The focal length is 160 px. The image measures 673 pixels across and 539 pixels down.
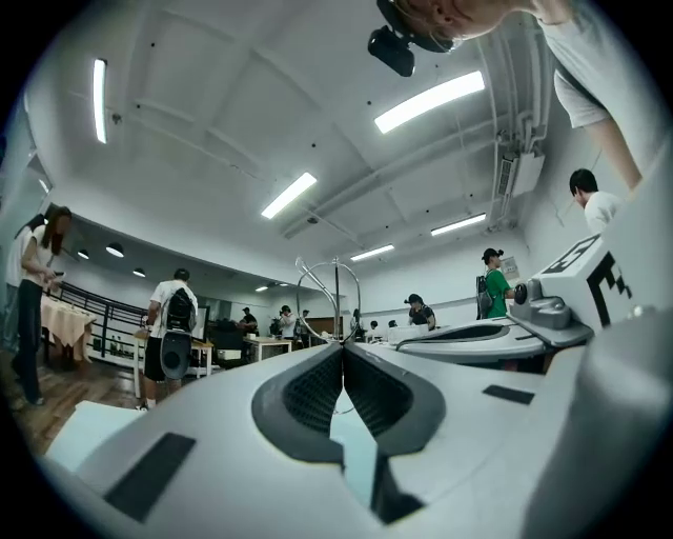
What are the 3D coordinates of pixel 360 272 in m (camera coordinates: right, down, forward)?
(0.668, 0.197, 5.235)

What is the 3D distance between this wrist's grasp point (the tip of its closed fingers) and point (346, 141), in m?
2.923

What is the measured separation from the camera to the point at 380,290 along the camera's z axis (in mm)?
4616

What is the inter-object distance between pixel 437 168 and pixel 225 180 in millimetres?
4241

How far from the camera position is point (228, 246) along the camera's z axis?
9.912 ft

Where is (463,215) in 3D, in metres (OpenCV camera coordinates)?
(3.094, -1.282, 3.304)

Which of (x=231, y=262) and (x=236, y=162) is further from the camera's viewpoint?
(x=231, y=262)

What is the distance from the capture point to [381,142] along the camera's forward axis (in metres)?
2.139

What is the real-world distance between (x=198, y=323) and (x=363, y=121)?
3554mm

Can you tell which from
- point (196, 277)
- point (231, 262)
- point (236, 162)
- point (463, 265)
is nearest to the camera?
point (236, 162)

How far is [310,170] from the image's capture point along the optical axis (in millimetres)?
2657

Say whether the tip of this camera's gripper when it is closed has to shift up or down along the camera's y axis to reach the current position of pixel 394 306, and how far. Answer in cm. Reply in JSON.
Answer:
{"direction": "down", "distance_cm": 108.0}

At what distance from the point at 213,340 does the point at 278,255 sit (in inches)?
96.00

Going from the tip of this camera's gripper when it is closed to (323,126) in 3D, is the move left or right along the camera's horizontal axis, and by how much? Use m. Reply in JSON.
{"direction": "left", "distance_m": 0.264}

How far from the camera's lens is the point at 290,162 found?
2.515 metres

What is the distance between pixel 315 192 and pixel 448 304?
13.316 feet

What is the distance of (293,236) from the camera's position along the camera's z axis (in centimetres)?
402.9

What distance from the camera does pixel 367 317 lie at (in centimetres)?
459.3

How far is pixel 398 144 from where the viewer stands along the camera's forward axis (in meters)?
2.146

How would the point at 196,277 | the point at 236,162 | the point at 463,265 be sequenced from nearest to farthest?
the point at 236,162, the point at 463,265, the point at 196,277

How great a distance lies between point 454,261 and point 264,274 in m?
4.766

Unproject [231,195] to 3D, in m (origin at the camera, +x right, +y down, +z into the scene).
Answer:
(-2.453, -1.610, 3.014)

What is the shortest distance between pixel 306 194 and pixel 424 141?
2.444m

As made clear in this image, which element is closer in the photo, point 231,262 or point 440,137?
point 440,137

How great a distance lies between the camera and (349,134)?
204.6 cm

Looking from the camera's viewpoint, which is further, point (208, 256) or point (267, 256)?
point (267, 256)

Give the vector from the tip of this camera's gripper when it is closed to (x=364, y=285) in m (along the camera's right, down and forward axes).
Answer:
(0.764, 0.571, 4.869)
